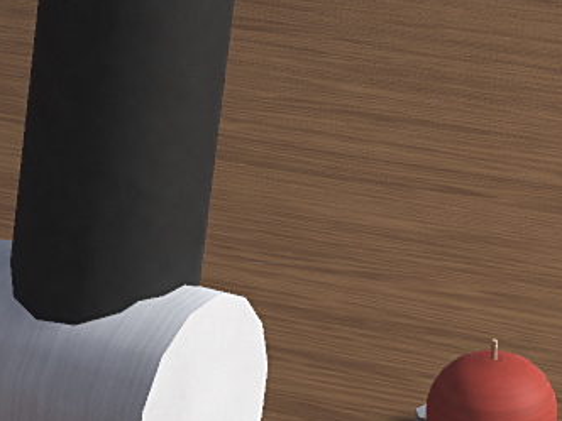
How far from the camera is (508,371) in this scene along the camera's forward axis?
3.326 feet

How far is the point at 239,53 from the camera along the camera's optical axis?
1.621 m

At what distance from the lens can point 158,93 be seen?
847 millimetres

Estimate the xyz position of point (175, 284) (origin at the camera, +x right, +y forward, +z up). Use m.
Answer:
(-0.043, 0.874, -0.030)

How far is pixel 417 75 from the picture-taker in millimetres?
1578

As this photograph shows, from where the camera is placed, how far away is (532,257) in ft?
4.185

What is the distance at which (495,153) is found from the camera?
4.705ft

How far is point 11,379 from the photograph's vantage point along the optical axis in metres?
0.864

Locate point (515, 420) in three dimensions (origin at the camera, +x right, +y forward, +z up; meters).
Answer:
(0.110, 1.003, -0.099)

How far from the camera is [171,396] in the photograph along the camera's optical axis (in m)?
0.853

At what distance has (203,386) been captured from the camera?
87.6 centimetres
